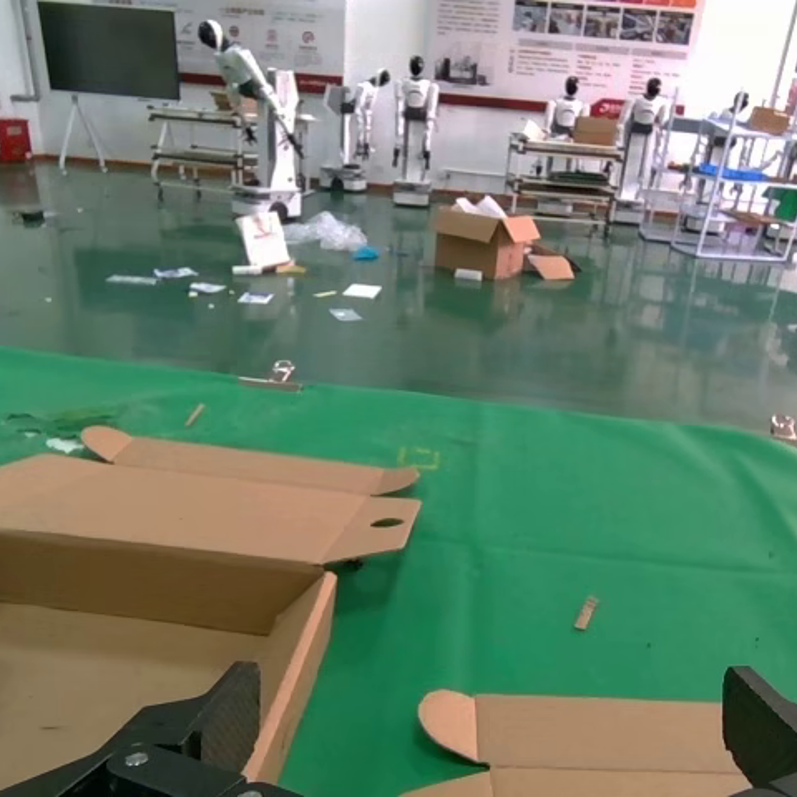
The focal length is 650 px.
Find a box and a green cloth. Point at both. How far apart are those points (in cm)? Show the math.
Box: at (485, 244), depth ≈ 407.3 cm
Green cloth: at (724, 547), depth ≈ 52.6 cm
Gap in the image plane ≈ 110.5 cm
Depth gap = 407.3 - 52.6 = 354.7 cm
Straight-line distance = √(gap in the image plane² + depth gap²) = √(110.5² + 354.7²) = 371.5 cm
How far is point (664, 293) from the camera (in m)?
4.406
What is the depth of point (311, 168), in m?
6.320
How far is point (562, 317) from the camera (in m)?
3.797
